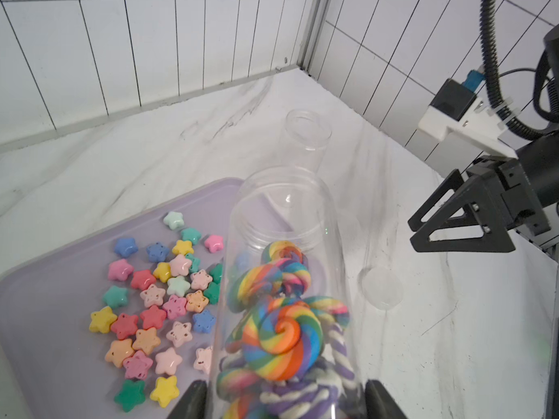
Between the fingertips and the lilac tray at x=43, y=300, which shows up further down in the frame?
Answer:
the fingertips
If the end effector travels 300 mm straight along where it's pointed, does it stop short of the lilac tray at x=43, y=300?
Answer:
no
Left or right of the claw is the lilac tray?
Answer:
left
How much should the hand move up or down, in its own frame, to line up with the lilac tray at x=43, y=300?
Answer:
down by 76 mm
